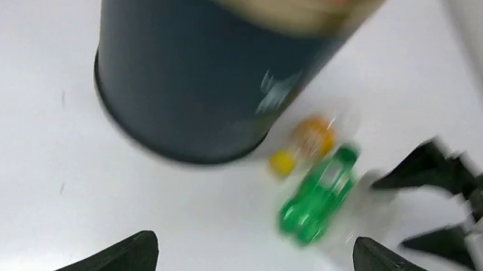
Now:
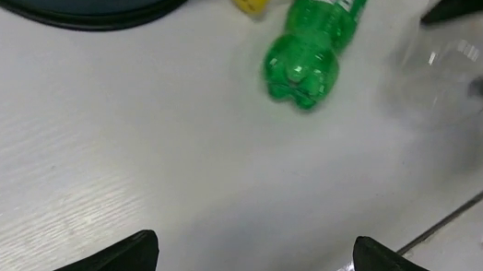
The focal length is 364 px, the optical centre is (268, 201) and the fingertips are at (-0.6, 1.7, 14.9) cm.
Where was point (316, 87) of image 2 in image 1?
[313, 233]
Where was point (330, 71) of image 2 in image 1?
[323, 225]
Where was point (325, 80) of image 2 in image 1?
[320, 230]
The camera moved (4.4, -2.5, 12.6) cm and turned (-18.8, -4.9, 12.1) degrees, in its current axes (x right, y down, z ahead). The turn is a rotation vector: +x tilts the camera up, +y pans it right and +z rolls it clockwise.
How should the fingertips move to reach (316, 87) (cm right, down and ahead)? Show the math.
In image 1: (313, 233)
Lens distortion: small
With the camera's turn undone = (313, 233) rotated by (18.8, 4.9, -12.1) degrees = (340, 98)
Parallax in x = 340 − 316 = 24 px
Pixels from centre = 340 − 268 = 72 px
Depth = (focal length × move right − pixels from centre × move ahead) ÷ parallax = (364 × 4.4 − 72 × 12.6) ÷ 24 = (1601.6 − 907.2) ÷ 24 = 694.4 ÷ 24 = 28.9 cm
Right of the camera = (x − centre x) × depth ÷ focal length = (316 − 268) × 28.9 ÷ 364 = 3.8 cm
Down from the camera = (y − centre y) × depth ÷ focal length = (87 − 201) × 28.9 ÷ 364 = -9.1 cm
From the fingertips = (right, down, depth) − fingertips = (3.8, -9.1, 28.9) − (-0.6, 1.7, 14.9) = (4.4, -10.8, 14.0) cm
Between the fingers? no
